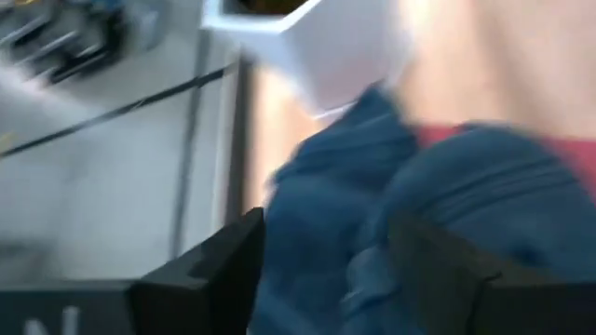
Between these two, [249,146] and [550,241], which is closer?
[550,241]

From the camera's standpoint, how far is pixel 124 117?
2314 millimetres

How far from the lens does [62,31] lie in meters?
2.362

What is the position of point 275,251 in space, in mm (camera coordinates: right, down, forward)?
(-16, 50, 187)

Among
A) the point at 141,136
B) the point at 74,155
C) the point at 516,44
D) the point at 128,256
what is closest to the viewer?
the point at 516,44

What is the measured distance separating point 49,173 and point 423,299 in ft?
10.853

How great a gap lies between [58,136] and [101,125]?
674 mm

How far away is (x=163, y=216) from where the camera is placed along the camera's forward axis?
1.749m

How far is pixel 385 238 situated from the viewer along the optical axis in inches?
4.58

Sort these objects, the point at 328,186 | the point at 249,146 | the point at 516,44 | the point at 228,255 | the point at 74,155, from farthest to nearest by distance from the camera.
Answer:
the point at 74,155 > the point at 249,146 > the point at 516,44 > the point at 328,186 > the point at 228,255

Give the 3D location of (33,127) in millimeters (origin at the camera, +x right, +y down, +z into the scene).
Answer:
(-2717, -433, 3028)

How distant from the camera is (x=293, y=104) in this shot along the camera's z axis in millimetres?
337

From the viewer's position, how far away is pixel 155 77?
7.540ft

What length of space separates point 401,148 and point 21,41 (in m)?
3.434

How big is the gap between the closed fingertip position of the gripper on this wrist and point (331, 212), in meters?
0.069

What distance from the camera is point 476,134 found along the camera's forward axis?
135mm

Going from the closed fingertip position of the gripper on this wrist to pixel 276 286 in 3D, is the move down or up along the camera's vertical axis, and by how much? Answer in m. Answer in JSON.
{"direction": "down", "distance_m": 0.048}

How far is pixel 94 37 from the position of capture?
2539 millimetres

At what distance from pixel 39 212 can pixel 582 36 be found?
3223 millimetres

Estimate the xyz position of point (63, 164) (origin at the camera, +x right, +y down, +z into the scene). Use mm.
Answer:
(-1986, -53, 2502)

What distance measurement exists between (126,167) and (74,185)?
591 mm

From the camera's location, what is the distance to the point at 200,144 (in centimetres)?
180.9

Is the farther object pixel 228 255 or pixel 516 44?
pixel 516 44

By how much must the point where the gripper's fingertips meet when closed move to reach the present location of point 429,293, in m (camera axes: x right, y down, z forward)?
(0.024, 0.013, -0.031)

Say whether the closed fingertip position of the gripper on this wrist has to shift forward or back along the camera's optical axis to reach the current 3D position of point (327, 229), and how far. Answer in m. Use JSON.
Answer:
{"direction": "forward", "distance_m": 0.078}

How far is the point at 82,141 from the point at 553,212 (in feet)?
10.009
